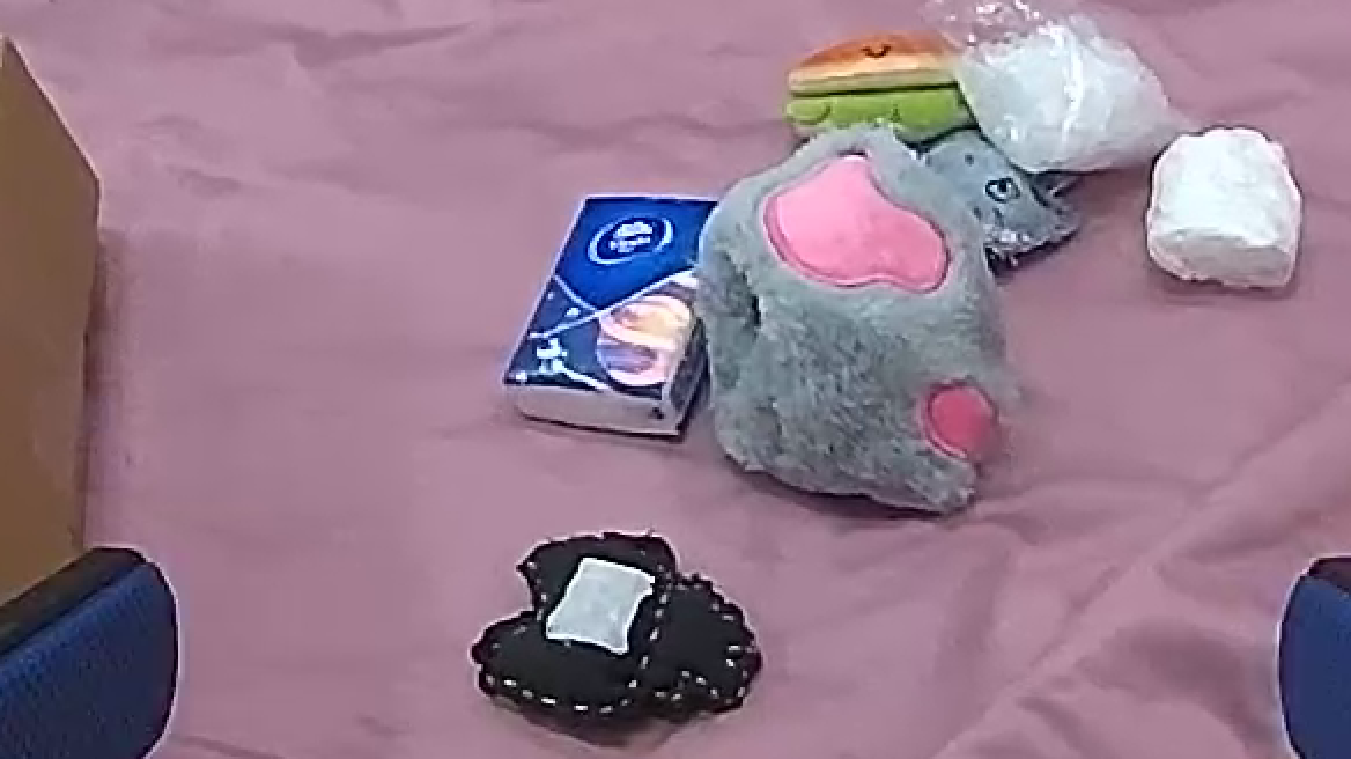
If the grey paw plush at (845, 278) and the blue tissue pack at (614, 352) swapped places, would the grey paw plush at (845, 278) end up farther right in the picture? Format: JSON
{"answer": "no"}
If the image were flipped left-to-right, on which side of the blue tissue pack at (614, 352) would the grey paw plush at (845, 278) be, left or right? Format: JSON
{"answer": "left"}
